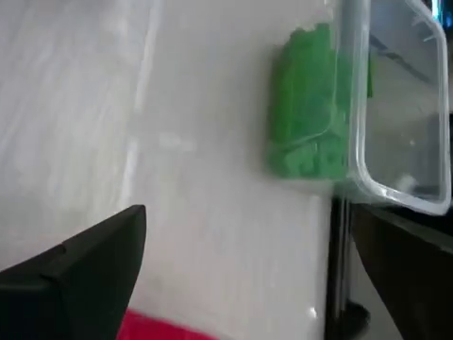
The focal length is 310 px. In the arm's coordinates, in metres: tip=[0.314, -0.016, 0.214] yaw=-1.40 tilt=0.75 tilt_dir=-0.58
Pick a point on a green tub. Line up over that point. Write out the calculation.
Green tub: pixel (310, 118)
Spot straight below the gripper: (105, 221)
Offset right in the picture: about 0.208 m
Offset up in the picture: about 0.120 m
Picture right, in the arm's axes = (cos(yaw), sin(yaw)) = (cos(-1.40), sin(-1.40)) = (0.170, -0.985)
Picture up, in the arm's axes = (-sin(yaw), cos(yaw)) = (0.985, 0.170)
Move = offset right * picture right + offset up * picture up = 0.208 * (0.170, -0.985) + 0.120 * (0.985, 0.170) = (0.154, -0.184) m
Goal = tip + move = (0.314, -0.016) + (0.154, -0.184) = (0.468, -0.200) m
Distance to move = sqrt(0.154^2 + (-0.184)^2) = 0.240 m
Lined up to begin with (within 0.02 m)? 0.240 >= 0.02, so no
